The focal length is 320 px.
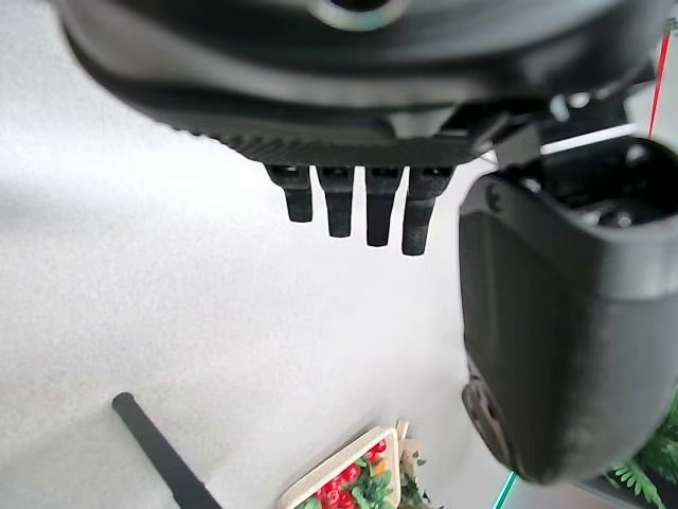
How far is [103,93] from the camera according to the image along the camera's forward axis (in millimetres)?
465

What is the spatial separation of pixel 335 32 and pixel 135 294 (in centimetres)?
60.3

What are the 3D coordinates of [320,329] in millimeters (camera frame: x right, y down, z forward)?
(-96, 171, 857)

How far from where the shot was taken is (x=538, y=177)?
6.7 centimetres

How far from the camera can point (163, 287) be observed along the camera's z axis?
556 millimetres

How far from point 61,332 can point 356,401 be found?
769mm

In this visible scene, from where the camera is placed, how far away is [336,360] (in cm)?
91.6

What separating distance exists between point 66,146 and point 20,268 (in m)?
0.175

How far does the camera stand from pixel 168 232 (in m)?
0.553

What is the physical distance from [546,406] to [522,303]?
26 mm

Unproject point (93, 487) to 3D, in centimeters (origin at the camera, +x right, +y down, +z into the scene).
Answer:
(-41.9, 35.5, 50.5)

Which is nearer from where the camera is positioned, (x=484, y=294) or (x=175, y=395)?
(x=484, y=294)

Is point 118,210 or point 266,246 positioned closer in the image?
point 118,210

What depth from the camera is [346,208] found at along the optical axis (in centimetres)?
13.9

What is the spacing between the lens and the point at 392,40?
0.149 feet

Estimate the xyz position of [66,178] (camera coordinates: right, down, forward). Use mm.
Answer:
(-405, -120, 446)

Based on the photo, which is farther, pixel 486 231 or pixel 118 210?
pixel 118 210

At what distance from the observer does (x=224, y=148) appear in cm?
60.8

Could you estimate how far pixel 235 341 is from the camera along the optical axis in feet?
2.202

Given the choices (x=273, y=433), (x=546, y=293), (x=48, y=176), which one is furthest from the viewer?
(x=273, y=433)

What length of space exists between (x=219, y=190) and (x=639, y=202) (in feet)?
2.108

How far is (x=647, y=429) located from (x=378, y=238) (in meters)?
0.104

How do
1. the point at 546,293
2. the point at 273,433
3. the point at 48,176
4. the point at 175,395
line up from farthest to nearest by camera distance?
the point at 273,433 > the point at 175,395 > the point at 48,176 > the point at 546,293
